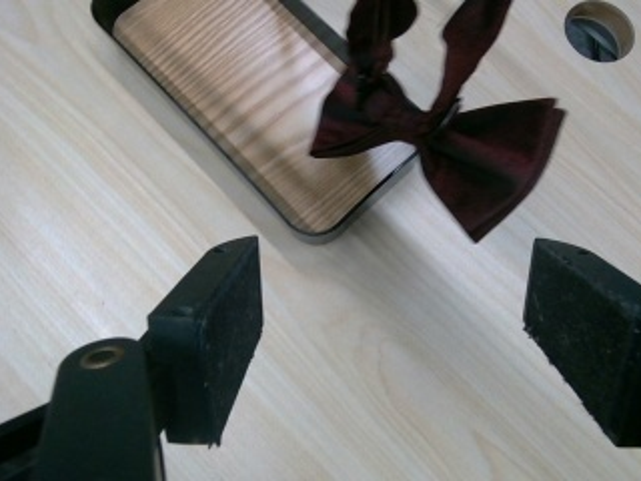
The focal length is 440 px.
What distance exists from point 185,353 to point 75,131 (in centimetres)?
26.1

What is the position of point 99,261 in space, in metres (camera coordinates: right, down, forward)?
(-0.126, 0.012, 0.260)

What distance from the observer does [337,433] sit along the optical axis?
233mm

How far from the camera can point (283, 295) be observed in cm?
25.1

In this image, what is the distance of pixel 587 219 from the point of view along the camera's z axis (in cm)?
25.6

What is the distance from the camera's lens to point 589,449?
227 mm

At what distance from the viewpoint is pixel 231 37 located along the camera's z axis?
0.924 feet

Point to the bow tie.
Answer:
[445,131]

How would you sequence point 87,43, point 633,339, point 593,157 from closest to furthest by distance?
point 633,339
point 593,157
point 87,43

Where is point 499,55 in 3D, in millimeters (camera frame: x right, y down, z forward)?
(121, -125, 284)

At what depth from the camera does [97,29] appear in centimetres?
29.6

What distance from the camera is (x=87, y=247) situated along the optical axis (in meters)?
0.262

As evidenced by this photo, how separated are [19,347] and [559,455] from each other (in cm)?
30.2

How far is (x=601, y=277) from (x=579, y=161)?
0.228 metres

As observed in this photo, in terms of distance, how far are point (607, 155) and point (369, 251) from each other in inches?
6.61

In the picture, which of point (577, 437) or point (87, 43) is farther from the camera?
point (87, 43)

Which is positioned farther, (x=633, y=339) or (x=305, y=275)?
(x=305, y=275)

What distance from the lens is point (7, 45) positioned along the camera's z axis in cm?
29.6
